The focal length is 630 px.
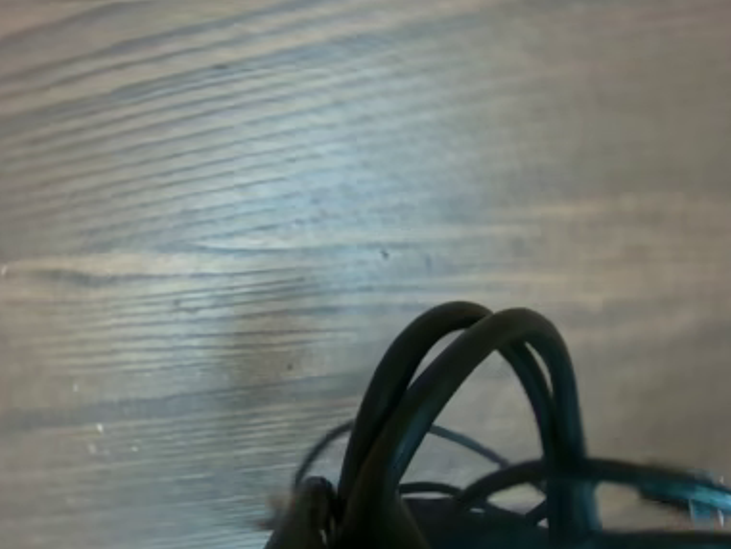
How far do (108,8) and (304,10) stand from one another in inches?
3.72

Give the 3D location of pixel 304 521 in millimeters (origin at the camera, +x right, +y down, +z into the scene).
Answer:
(-8, 31, 77)

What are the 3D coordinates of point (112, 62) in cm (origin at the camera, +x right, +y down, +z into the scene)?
(-12.3, -10.3, 30.2)

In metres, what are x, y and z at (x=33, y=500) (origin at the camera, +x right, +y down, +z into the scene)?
(-0.161, 0.109, 0.295)

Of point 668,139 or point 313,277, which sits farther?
point 668,139

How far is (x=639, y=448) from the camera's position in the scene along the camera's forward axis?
33.5 centimetres

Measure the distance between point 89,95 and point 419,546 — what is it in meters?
0.294

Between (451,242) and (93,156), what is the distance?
0.182 meters

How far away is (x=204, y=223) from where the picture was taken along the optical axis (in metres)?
0.307

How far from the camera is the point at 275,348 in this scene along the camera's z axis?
0.311 metres

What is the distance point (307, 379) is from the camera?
0.313 metres

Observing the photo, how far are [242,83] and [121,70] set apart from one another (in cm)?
5.8

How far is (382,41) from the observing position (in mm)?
319

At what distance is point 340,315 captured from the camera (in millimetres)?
315

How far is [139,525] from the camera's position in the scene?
301 mm

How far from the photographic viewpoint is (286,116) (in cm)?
31.2

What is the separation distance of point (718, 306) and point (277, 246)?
0.241 metres

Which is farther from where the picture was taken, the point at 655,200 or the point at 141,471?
the point at 655,200

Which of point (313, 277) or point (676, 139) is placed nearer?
point (313, 277)

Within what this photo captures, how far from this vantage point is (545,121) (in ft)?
1.082

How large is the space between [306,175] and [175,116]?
69mm
